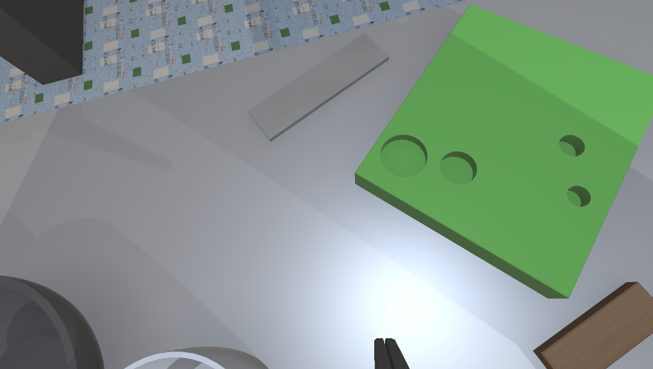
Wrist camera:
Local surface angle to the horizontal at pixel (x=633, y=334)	0°
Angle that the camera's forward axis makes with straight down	20°
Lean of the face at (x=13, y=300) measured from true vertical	36°
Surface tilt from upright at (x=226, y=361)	2°
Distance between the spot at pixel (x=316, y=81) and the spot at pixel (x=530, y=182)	7 inches
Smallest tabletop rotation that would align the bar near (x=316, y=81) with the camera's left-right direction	36°
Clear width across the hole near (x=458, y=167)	1 inch
